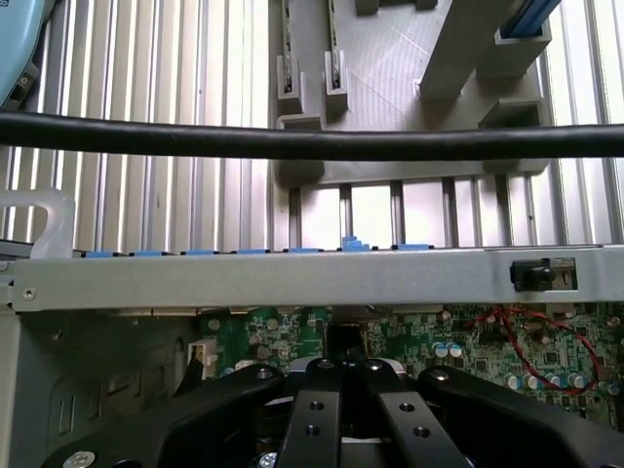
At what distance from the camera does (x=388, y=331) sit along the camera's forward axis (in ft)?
0.86

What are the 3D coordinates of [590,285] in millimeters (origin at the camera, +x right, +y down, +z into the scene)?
(84, 14, 115)

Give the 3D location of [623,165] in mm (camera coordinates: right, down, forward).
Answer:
(236, -55, 287)

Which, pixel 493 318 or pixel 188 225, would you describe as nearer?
pixel 493 318

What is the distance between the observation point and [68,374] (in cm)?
15.2

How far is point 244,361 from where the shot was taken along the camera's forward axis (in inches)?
10.36

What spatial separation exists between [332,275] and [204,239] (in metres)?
0.20

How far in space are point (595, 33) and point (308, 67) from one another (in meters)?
0.23

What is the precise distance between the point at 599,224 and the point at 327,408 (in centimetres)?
29.0

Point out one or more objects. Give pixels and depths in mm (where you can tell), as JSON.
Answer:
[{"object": "black cable", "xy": [313, 143]}, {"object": "case wall", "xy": [292, 277], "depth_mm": 120}, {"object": "motherboard", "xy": [430, 335], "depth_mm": 260}]

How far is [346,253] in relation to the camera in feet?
0.40

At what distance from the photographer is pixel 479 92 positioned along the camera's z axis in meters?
0.29

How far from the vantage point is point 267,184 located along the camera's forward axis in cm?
30.3

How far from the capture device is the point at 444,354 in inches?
9.88

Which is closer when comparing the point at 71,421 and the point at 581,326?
the point at 71,421

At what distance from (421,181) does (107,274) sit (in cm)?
23.6

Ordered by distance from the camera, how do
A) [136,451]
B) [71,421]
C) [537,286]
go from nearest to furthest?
1. [136,451]
2. [537,286]
3. [71,421]

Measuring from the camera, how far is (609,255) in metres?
0.12
